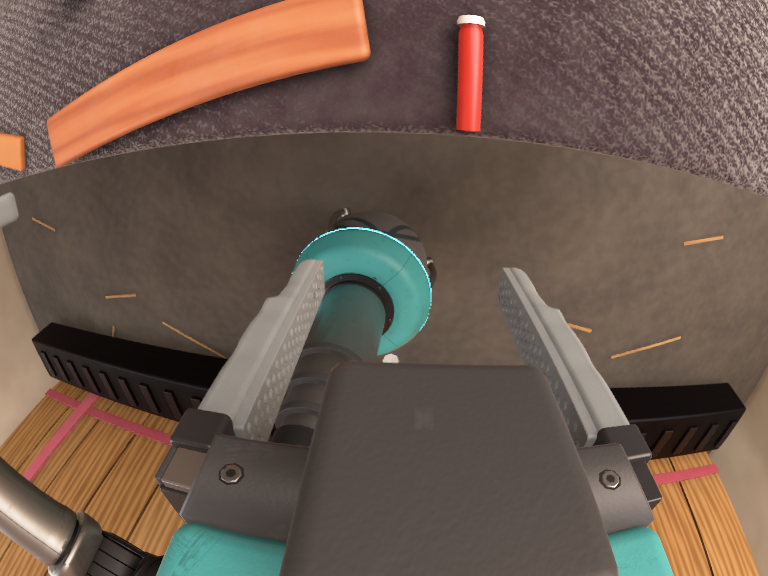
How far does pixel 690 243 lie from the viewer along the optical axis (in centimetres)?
104.2

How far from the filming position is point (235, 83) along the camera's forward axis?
0.306 m

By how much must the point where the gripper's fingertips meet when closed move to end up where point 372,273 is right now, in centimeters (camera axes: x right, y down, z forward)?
(-3.9, -2.9, 67.1)

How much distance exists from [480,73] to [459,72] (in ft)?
0.061

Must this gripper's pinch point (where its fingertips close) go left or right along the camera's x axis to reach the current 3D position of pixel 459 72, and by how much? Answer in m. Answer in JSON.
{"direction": "right", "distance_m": 0.054}

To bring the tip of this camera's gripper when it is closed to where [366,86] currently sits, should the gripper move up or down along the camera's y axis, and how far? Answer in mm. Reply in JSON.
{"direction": "up", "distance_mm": 187}

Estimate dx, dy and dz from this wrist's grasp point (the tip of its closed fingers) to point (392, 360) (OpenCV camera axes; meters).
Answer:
(-0.012, 0.014, -0.115)

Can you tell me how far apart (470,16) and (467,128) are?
104 mm

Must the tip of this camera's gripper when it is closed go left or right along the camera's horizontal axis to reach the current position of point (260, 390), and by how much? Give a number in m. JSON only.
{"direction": "left", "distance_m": 0.045}

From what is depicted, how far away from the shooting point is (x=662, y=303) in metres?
1.181

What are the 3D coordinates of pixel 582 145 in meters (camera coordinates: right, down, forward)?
(0.198, -0.142, 0.313)

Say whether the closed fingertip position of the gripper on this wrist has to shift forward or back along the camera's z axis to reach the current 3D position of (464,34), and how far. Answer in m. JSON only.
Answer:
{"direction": "forward", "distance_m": 0.094}

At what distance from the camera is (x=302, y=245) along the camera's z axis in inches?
49.98

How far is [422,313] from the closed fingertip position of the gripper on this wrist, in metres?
0.737

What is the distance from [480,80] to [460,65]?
2.2cm

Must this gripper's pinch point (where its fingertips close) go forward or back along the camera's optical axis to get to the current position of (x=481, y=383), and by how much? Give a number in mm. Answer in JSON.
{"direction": "back", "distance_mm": 122}

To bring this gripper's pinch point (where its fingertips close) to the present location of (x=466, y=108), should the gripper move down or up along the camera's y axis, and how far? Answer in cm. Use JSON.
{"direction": "up", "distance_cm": 15.4}

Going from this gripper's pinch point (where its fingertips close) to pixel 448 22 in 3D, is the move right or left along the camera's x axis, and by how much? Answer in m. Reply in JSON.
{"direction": "right", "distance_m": 0.046}

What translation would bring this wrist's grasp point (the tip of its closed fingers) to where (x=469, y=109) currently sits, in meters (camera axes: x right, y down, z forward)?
(0.062, -0.153, 0.125)

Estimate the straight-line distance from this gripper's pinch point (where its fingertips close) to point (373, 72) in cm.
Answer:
24.3
